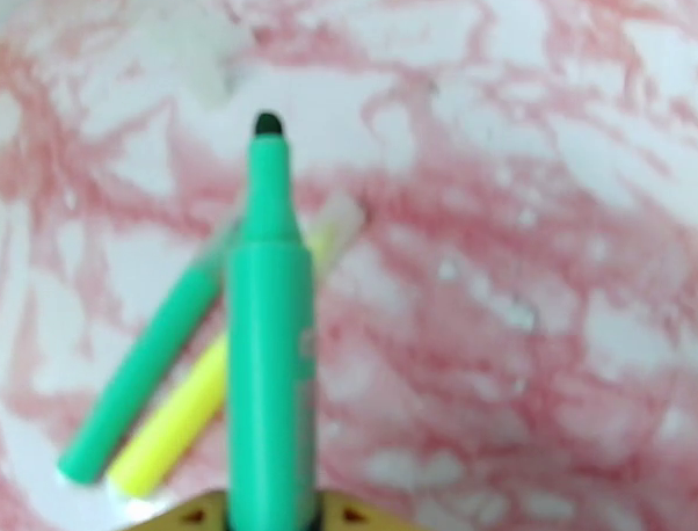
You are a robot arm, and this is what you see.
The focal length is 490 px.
What depth would a depth sensor at the camera report for the point at (x=466, y=308) in mm?
About 156mm.

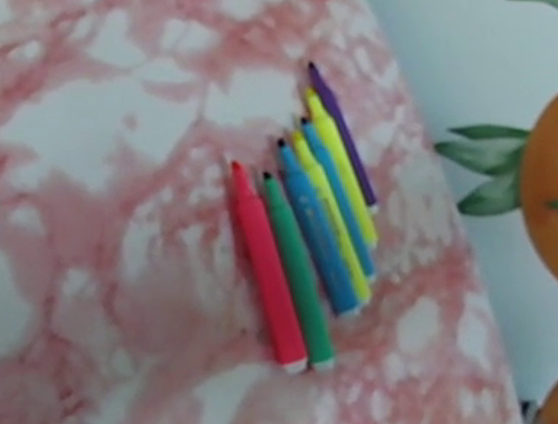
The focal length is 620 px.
What depth would a depth sensor at the camera report for the point at (x=360, y=394) in mm?
About 399mm.

